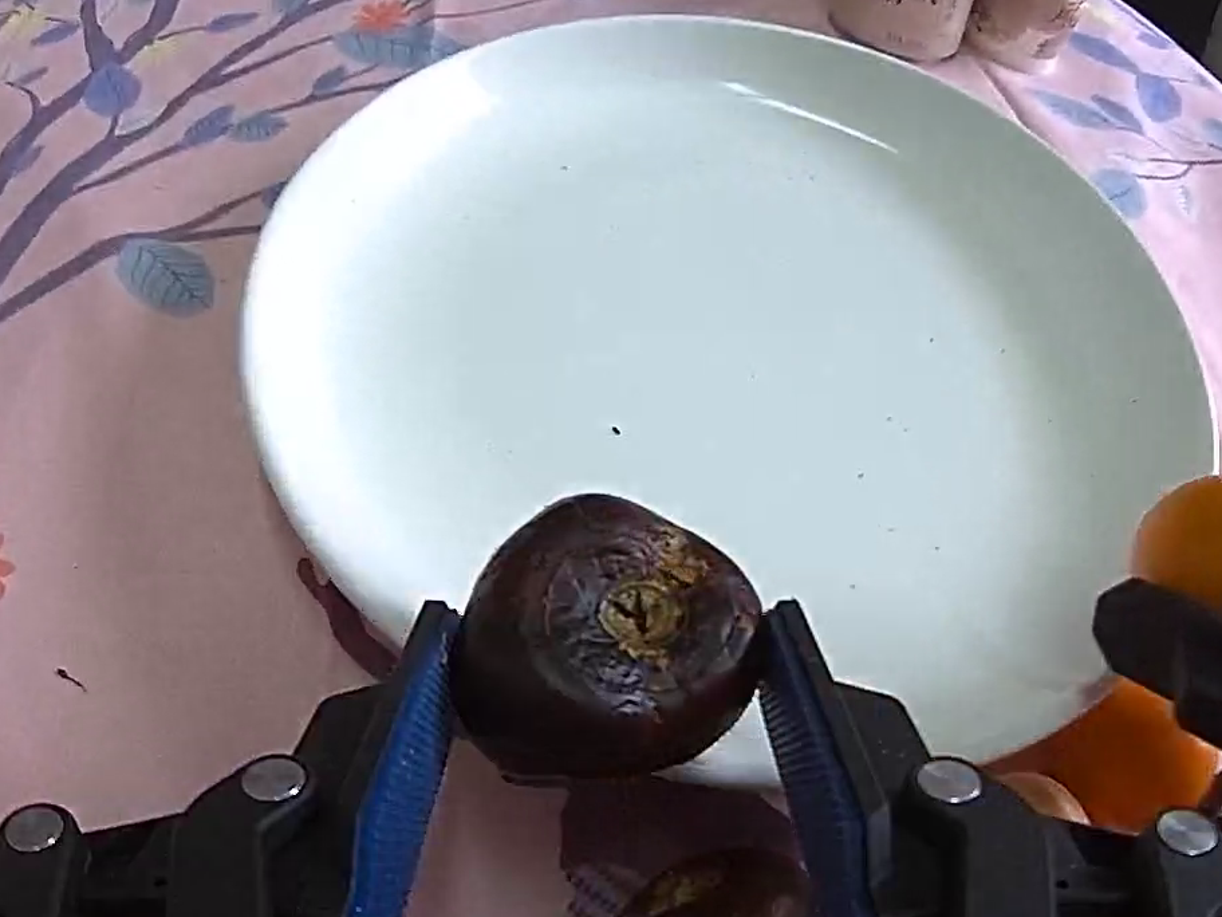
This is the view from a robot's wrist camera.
Camera-relative depth: does the dark brown fruit at (x=607, y=630) move closer or farther to get to the white oval plate at (x=764, y=286)?
=> farther
As seen in the frame, should the dark brown fruit at (x=607, y=630) be carried up or down to reach the white oval plate at (x=764, y=286)?
=> up
Would the gripper, opening to 82 mm, be too small for the dark brown fruit at (x=607, y=630)? Reply YES or NO.
=> NO
